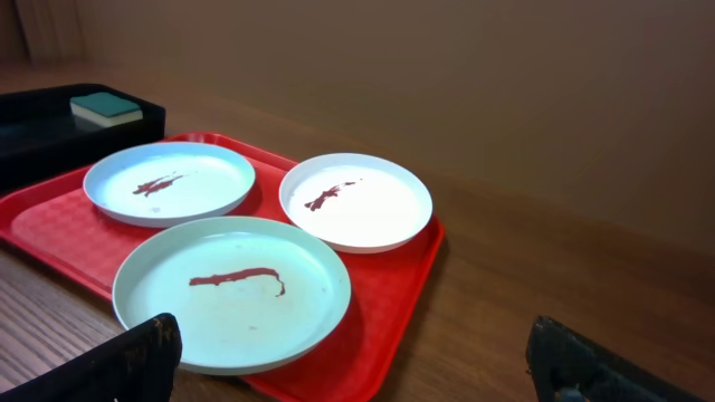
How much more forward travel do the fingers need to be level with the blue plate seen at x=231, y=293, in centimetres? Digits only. 17.4
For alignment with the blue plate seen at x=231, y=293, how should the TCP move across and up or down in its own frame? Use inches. 4.1 to the left and 5.0 down
